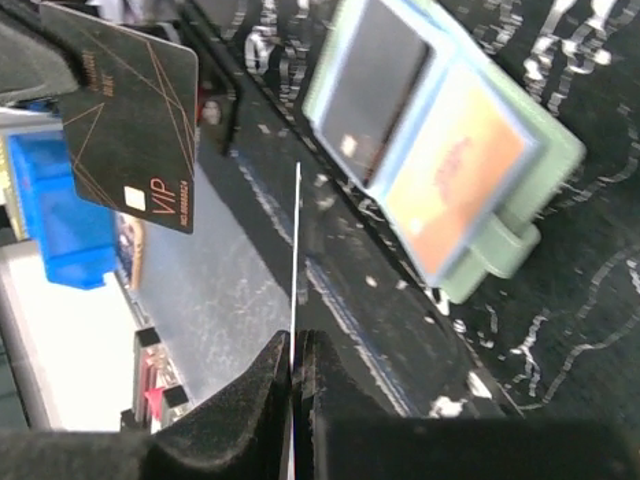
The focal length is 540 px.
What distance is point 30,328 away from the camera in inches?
91.78

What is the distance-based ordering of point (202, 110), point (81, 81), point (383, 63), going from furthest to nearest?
point (202, 110) > point (383, 63) > point (81, 81)

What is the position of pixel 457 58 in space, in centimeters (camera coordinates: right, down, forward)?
(6.0, -7.9, 24.0)

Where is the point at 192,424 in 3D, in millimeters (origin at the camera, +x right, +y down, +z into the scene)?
(-20, 28, 81)

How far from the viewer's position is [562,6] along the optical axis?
20.5 centimetres

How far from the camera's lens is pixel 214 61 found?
45.0 centimetres

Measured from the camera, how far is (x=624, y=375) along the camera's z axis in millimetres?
210

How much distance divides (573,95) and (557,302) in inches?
3.35

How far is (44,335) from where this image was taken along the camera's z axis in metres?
2.326

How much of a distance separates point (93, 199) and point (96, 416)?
88.51 inches

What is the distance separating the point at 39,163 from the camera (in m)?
0.790

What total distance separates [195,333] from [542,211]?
1.714 ft

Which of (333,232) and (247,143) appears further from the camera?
(247,143)

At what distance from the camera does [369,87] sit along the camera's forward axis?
28.5cm

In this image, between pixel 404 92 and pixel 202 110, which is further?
pixel 202 110

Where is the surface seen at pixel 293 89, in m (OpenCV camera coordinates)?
(-0.017, -0.099, 0.364)

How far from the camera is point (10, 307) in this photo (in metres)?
2.367

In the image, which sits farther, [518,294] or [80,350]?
[80,350]

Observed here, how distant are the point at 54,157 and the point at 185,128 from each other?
708 mm

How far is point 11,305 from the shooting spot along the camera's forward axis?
2375 mm

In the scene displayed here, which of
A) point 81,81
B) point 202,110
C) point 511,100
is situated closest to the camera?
point 81,81

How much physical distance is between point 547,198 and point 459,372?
11.5cm

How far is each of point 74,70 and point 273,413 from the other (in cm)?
14.4
